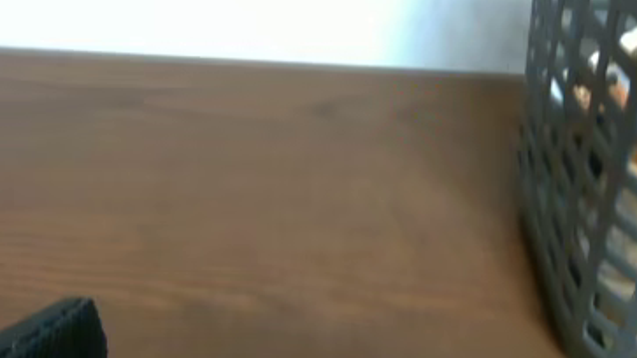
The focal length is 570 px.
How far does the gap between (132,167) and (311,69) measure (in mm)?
236

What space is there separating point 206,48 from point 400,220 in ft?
1.090

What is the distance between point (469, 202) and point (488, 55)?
23.9cm

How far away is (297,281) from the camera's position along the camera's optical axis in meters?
0.390

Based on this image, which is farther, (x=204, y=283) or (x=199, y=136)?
(x=199, y=136)

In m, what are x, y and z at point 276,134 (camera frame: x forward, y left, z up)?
(0.530, 0.038, 0.042)

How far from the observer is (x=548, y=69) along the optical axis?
325 millimetres

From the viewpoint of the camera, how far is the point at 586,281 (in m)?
0.283

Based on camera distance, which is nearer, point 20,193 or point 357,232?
point 357,232

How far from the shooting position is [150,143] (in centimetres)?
51.8

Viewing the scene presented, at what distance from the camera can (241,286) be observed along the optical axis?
1.271 feet

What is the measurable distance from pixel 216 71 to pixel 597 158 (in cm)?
45.1

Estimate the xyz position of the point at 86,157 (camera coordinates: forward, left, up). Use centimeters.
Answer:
(50.1, 19.4, 2.0)

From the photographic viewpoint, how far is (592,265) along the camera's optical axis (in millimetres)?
273

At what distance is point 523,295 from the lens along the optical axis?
0.378m

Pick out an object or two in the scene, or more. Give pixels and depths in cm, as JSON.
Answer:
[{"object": "container", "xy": [599, 174], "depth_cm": 26.3}]

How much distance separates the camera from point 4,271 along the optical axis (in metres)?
0.399

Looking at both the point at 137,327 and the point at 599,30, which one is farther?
the point at 137,327
